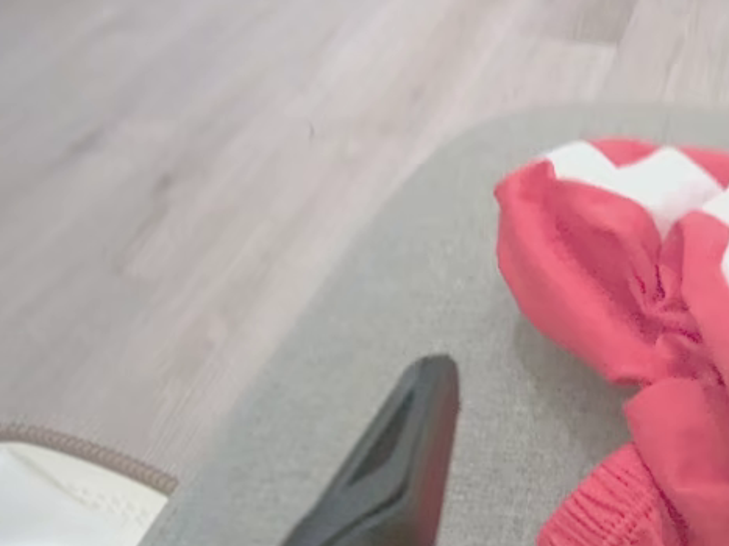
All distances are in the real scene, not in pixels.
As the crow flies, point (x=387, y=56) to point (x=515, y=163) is 0.909 m.
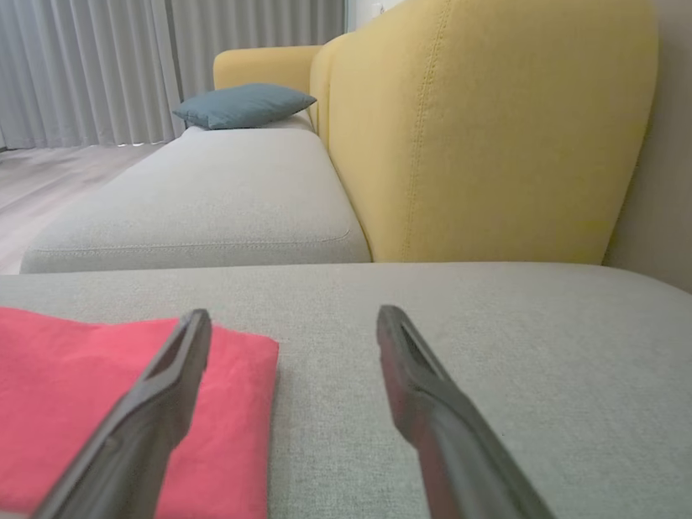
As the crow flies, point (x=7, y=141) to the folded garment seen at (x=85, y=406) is 4.411 m.
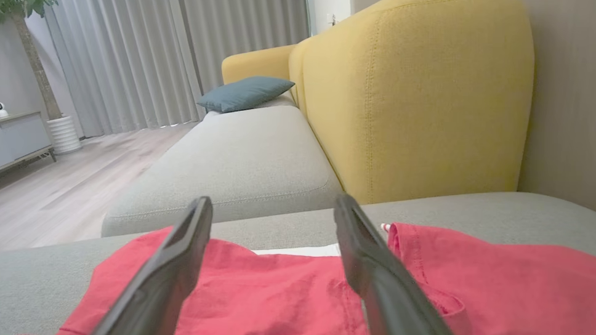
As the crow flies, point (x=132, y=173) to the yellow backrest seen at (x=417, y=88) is 2.009 m.
